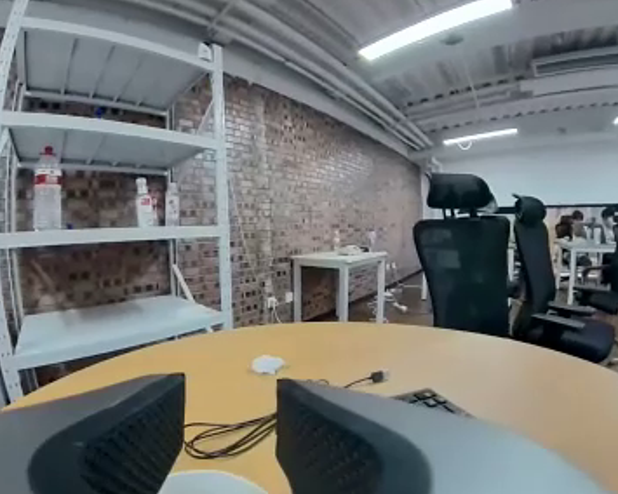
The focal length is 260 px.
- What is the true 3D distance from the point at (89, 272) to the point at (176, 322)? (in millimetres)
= 697
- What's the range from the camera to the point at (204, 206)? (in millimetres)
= 1753
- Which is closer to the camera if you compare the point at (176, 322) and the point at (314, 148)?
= point at (176, 322)
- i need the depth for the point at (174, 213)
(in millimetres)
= 1109
